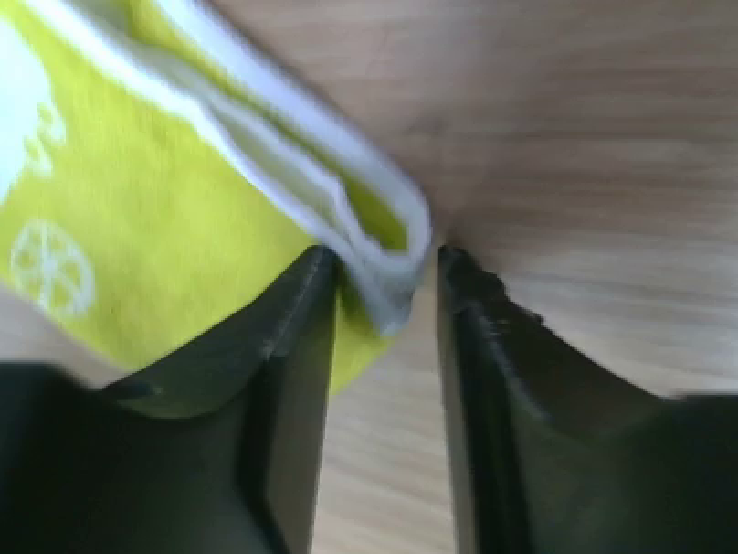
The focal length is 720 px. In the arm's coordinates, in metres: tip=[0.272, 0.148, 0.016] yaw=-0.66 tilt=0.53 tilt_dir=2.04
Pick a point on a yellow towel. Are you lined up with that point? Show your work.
Yellow towel: pixel (19, 66)
Going straight down, the gripper lands at: (383, 261)
Offset right in the picture: about -0.092 m
Offset up in the picture: about 0.024 m
Picture right, in the arm's axes = (cos(yaw), sin(yaw)) = (cos(-0.66), sin(-0.66)) = (0.790, -0.613)
Picture up, in the arm's axes = (-sin(yaw), cos(yaw)) = (0.613, 0.790)
Move = offset right * picture right + offset up * picture up = -0.092 * (0.790, -0.613) + 0.024 * (0.613, 0.790) = (-0.058, 0.075) m
Target = tip + move = (0.272, 0.148) + (-0.058, 0.075) = (0.214, 0.223) m
Length of the move = sqrt((-0.058)^2 + 0.075^2) = 0.095 m
Lined up (within 0.02 m)? 0.095 >= 0.02, so no
